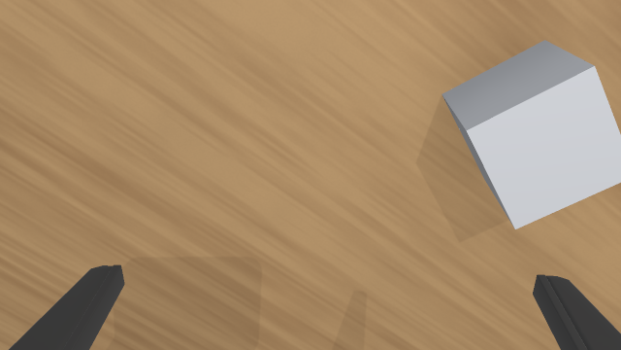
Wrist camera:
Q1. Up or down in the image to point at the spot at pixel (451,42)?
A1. Up.

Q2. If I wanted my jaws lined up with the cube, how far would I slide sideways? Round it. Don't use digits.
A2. Seven centimetres right.

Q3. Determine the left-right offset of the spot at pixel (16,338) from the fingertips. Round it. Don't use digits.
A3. Sixteen centimetres left.

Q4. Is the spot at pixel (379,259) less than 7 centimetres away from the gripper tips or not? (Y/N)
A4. N.

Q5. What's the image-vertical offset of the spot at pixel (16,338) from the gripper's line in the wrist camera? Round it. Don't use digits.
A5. Fourteen centimetres down.

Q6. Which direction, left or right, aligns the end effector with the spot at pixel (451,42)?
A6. Right.

